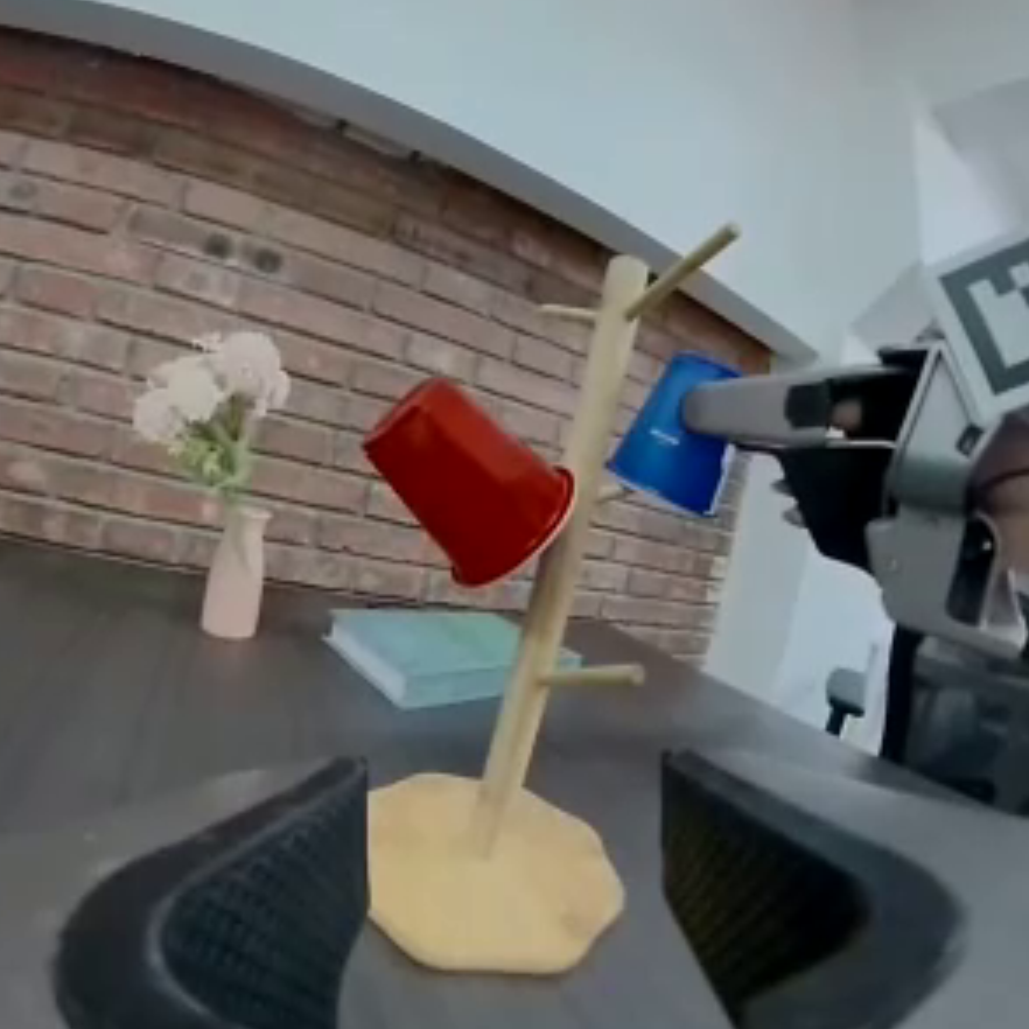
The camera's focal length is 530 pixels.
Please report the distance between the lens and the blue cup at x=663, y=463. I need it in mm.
254 millimetres
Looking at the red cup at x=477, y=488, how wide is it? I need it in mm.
52 millimetres
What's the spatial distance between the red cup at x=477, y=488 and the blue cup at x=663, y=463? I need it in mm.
100 millimetres
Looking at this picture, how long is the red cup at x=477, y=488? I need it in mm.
82 millimetres
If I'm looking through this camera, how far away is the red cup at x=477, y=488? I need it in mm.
210 millimetres
